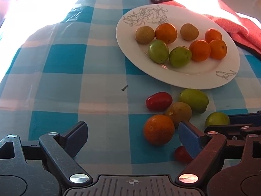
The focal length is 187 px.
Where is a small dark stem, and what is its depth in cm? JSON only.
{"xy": [125, 87], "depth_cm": 23.3}
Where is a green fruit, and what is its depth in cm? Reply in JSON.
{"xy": [194, 100], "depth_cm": 20.7}
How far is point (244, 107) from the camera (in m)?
0.236
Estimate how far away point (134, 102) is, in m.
0.221
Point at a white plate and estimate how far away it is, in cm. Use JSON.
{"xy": [184, 79], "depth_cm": 23.5}
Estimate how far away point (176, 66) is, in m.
0.247
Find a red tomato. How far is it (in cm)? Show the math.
Location: (159, 100)
Edge pixels: (147, 108), (171, 96)
Size in pixels = √((171 - 147)² + (108 - 96)²) = 27 px
True size ≈ 3.2 cm
Depth = focal length × true size / size in pixels = 187 × 3.2 / 27 = 22.2 cm
